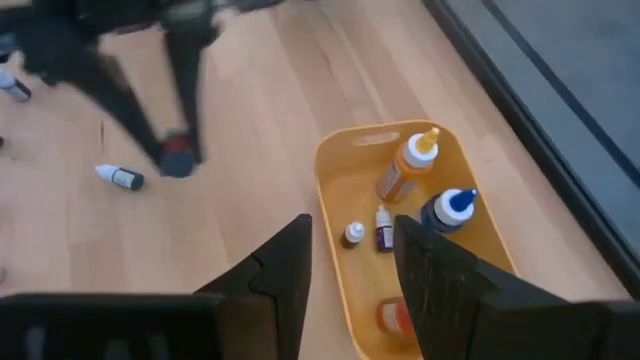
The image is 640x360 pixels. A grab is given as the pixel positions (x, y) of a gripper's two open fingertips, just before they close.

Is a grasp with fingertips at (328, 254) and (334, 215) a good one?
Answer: No

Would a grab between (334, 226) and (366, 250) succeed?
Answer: Yes

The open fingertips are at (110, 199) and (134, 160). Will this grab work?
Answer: Yes

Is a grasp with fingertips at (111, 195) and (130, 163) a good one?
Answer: Yes

